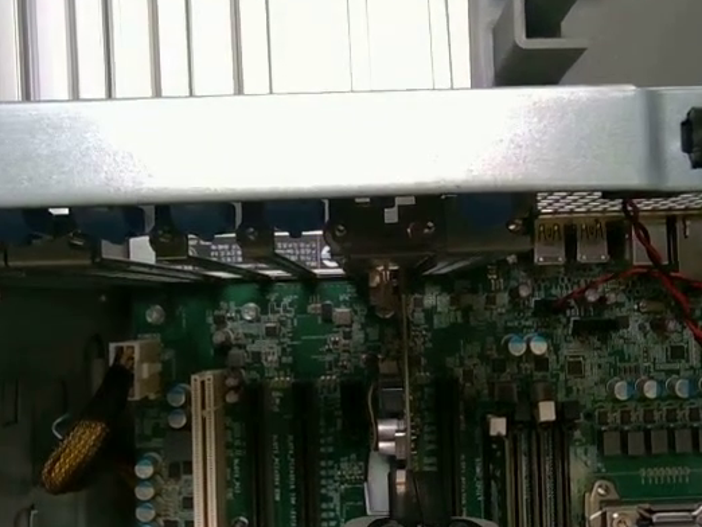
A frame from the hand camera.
Query: Report the depth value at the spot at (266, 248). Use a full sentence.
Result: As far as I can tell, the spot at (266, 248) is 5.0 inches from the camera.
Query: Tell me the distance between the camera and the spot at (280, 194). Use a full sentence.
Result: The distance from the camera to the spot at (280, 194) is 3.3 inches.
Query: what is distance of the spot at (183, 65) to the camera
Use a full sentence.
Result: The spot at (183, 65) lies at roughly 10.3 inches from the camera.
Query: Estimate, in the real 3D scene, the distance from the spot at (280, 194) to the spot at (183, 65). Use a full sentence.
Result: The distance separating the spot at (280, 194) and the spot at (183, 65) is roughly 8.2 inches.
